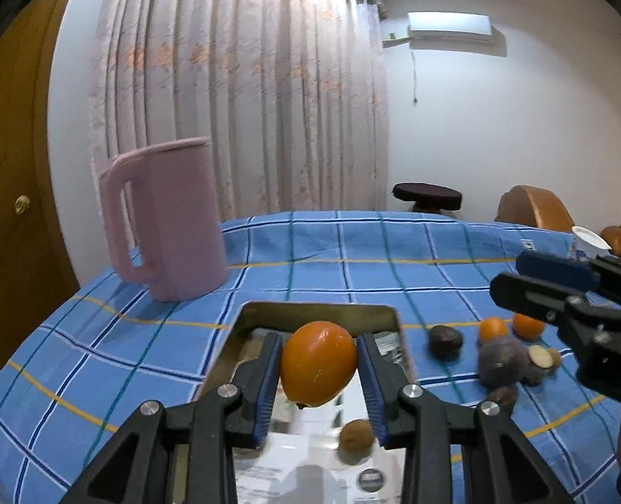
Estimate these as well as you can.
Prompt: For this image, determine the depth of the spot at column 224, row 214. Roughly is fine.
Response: Roughly 115 cm

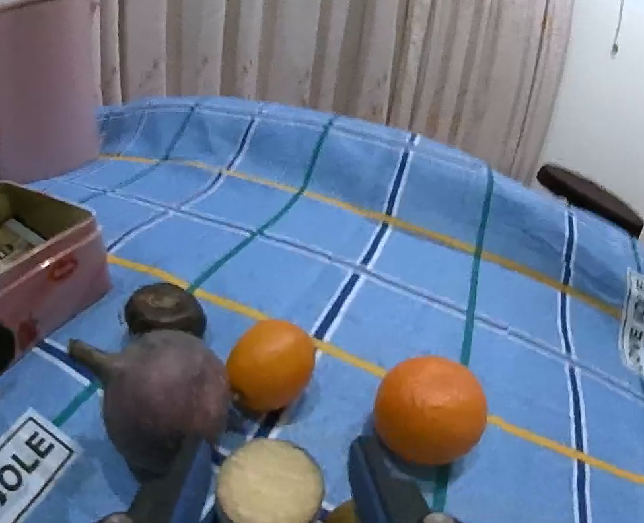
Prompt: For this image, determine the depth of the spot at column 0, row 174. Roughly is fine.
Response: Roughly 34 cm

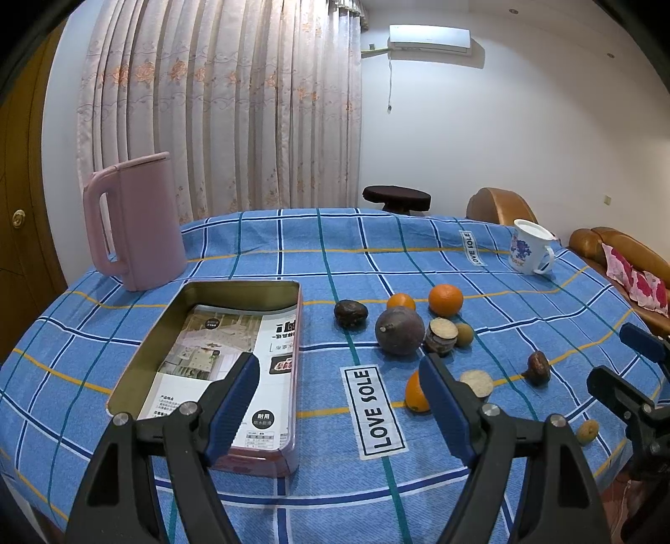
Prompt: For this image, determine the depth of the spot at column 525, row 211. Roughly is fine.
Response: Roughly 117 cm

